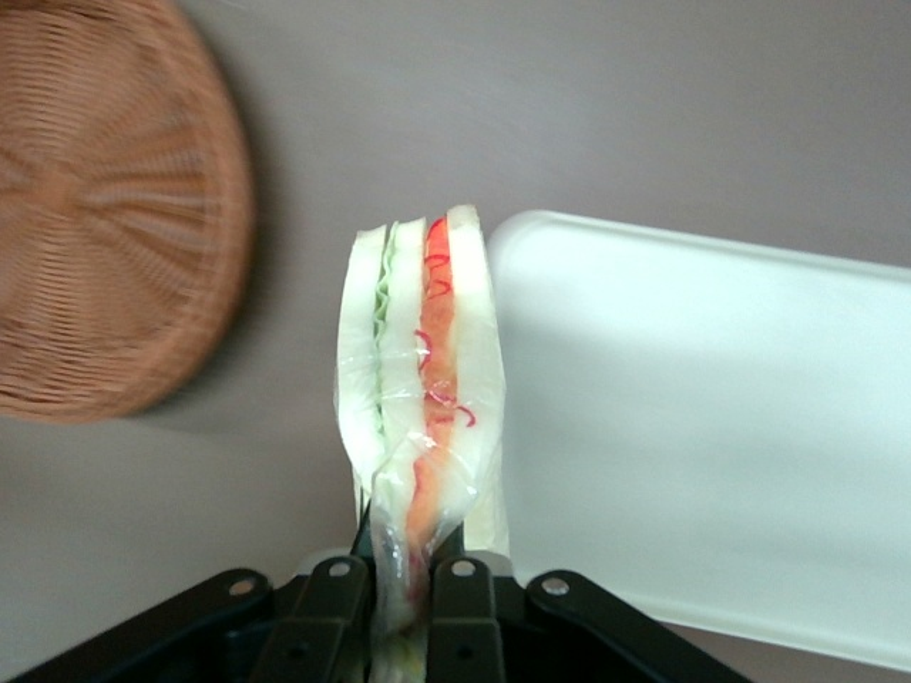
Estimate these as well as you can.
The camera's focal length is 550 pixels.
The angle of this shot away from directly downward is 14 degrees.
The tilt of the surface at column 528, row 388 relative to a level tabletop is 0 degrees.
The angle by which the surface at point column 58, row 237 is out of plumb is 87 degrees.
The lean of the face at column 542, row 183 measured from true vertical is 90 degrees.
